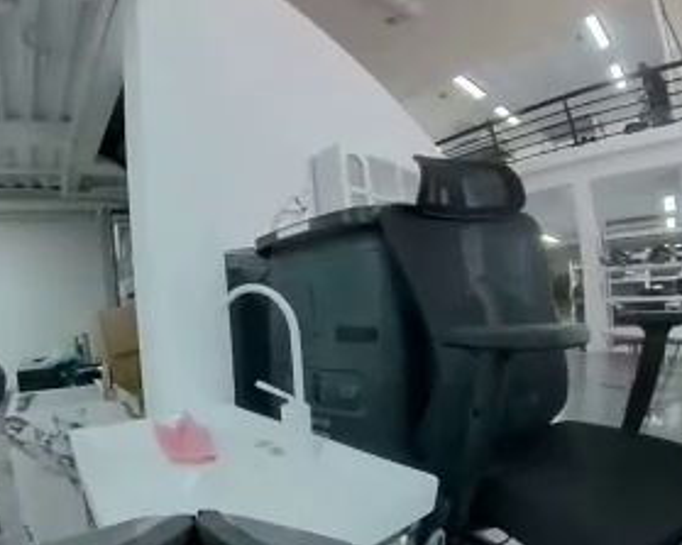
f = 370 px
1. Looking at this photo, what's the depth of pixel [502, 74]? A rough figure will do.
528 centimetres.
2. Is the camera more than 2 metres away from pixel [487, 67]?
Yep.
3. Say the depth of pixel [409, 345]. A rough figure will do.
95 centimetres.
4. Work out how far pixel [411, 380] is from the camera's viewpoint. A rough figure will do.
93 centimetres.
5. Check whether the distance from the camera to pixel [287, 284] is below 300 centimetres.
Yep.
